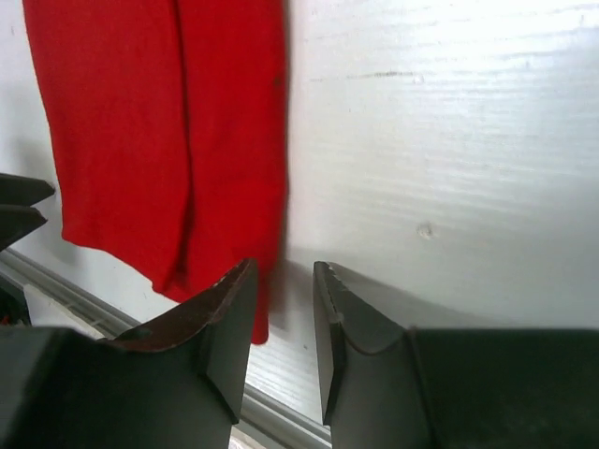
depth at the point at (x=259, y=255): 17 cm
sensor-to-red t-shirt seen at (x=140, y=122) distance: 20 cm
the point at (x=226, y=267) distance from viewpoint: 18 cm
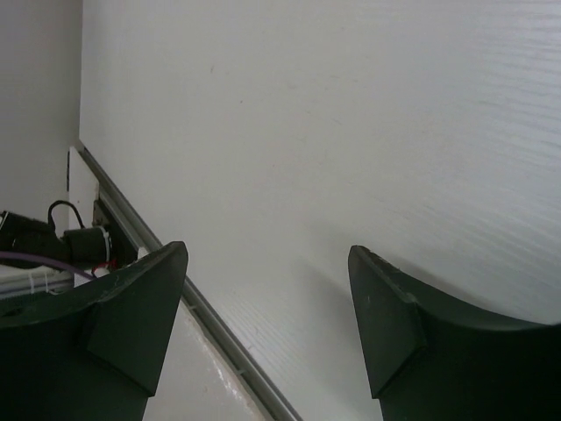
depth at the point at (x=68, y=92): 65 cm
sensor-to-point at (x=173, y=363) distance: 40 cm
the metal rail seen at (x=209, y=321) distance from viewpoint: 33 cm
